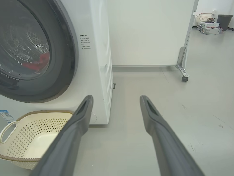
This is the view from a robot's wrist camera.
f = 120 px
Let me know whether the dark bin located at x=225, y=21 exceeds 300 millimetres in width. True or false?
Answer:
false
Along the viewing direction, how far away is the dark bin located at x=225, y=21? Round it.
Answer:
approximately 194 centimetres
